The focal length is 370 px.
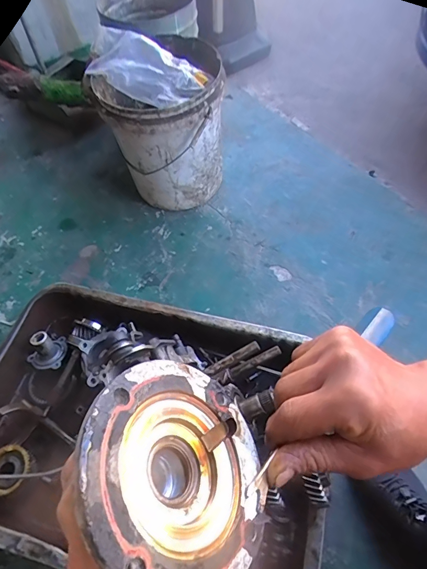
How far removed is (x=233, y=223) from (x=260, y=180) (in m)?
0.185

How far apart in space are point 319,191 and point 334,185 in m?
0.042

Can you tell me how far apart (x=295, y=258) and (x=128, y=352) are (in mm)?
537

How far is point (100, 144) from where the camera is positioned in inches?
44.52

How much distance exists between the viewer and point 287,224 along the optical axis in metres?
0.961

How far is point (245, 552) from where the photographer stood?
0.189m

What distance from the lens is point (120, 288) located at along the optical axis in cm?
90.2

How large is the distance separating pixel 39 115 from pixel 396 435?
1352 millimetres

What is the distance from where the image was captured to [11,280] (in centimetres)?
91.9

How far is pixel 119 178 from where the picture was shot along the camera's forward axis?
3.485 ft

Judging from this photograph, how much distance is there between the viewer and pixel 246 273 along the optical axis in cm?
88.7

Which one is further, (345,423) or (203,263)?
(203,263)

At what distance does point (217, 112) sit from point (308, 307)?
0.482 metres

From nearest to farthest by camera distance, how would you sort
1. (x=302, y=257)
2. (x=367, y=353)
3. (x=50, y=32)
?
(x=367, y=353) → (x=302, y=257) → (x=50, y=32)

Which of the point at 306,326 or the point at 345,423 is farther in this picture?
the point at 306,326

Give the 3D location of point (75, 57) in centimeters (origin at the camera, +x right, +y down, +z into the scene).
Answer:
(-47.0, -77.3, 126.7)

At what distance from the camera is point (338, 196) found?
1.000 meters

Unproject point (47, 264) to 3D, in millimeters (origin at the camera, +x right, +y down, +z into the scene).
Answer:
(-414, -50, 933)

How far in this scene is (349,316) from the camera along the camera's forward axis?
819mm

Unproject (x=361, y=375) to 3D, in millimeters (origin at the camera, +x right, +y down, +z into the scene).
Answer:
(86, 53, 216)

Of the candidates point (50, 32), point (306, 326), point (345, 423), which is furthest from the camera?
point (50, 32)

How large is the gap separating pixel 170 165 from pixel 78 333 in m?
0.425
